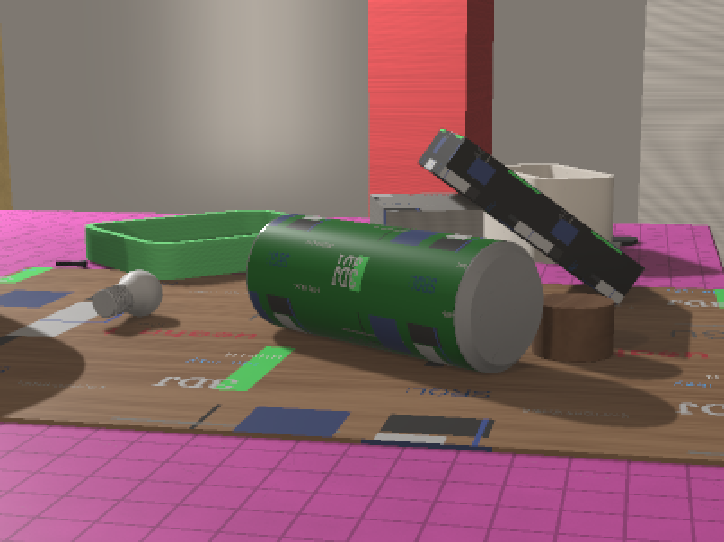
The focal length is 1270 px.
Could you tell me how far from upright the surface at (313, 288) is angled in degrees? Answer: 2
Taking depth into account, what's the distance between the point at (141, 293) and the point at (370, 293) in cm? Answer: 14
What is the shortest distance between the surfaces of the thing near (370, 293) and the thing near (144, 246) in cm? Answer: 14
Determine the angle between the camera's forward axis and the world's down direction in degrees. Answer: 80
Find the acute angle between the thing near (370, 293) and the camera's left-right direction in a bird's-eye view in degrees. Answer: 46
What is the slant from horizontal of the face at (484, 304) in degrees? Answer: 90
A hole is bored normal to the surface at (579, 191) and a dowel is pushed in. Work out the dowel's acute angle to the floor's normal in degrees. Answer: 90
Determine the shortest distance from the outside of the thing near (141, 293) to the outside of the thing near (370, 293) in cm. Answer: 6
